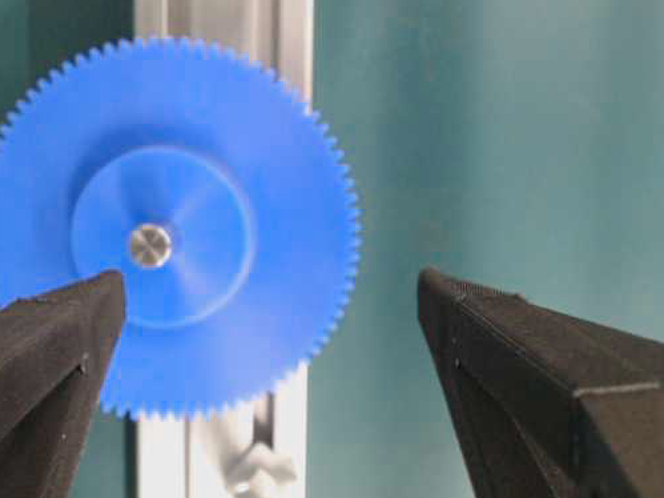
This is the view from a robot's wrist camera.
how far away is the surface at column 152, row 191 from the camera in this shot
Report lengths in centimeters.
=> 26.4 cm, roughly.
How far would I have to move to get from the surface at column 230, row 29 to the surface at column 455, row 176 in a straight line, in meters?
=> That's roughly 0.102 m.
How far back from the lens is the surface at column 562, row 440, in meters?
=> 0.103 m from the camera.
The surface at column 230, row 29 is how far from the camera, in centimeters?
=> Somewhere near 29.6 cm.
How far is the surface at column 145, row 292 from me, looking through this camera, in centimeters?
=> It's roughly 26.7 cm from the lens.
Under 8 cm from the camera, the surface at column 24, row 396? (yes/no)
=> No.
